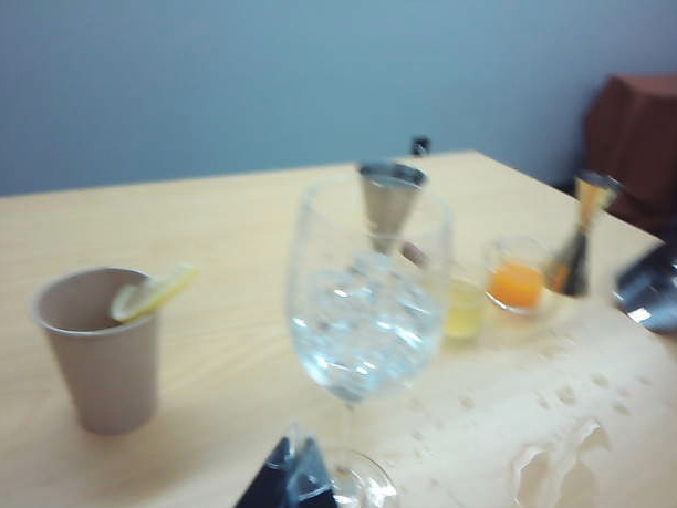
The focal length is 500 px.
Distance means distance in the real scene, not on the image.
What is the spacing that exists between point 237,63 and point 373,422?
163.0 centimetres

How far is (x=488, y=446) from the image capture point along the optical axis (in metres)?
0.361

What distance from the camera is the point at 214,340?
433mm

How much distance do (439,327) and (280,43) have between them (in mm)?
1761

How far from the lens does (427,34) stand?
2.101 m

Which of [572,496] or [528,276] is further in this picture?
[528,276]

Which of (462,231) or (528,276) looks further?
(462,231)

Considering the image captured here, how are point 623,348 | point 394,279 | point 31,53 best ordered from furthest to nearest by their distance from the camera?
point 31,53
point 623,348
point 394,279

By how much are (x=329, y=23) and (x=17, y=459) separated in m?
1.825

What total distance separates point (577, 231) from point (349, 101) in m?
1.648

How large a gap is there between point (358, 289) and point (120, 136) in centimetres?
168.7

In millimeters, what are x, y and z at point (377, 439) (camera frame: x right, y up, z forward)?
(28, -133, 357)

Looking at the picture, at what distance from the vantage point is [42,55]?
1463mm

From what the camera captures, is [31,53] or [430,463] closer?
[430,463]

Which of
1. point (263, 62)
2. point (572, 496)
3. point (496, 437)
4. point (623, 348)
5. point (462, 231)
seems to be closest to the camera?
point (572, 496)

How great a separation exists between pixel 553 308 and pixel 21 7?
1567 millimetres

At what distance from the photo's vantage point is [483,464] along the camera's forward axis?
1.142ft

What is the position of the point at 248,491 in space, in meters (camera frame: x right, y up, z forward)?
(-0.015, -0.039, 0.082)

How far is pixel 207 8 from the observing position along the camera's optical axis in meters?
1.618

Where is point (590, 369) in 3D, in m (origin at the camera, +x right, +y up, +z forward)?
(0.224, -0.103, 0.447)

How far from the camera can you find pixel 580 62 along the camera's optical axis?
8.639 ft

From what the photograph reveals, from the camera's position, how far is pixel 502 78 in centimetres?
243.6

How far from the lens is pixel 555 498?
329mm
